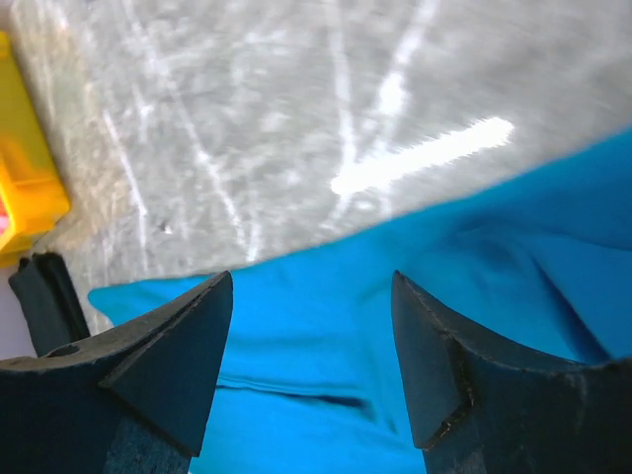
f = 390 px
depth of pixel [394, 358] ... 0.209 m
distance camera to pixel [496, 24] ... 0.143 m
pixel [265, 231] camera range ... 0.253 m
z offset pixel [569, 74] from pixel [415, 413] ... 0.024 m
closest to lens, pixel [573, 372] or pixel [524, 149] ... pixel [573, 372]
